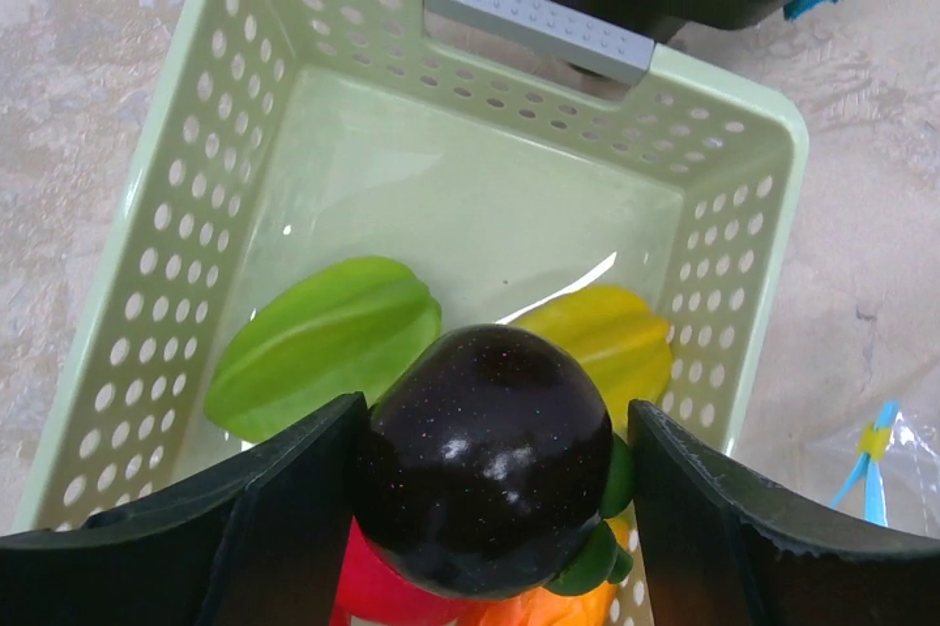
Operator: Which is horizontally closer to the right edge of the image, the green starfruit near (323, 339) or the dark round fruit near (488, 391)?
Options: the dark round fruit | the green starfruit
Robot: the dark round fruit
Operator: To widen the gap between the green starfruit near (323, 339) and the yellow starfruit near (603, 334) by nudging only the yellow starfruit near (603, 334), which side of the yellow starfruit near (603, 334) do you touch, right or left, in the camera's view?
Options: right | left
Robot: left
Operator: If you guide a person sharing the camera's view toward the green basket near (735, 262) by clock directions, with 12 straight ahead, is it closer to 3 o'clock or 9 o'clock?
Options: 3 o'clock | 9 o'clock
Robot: 3 o'clock
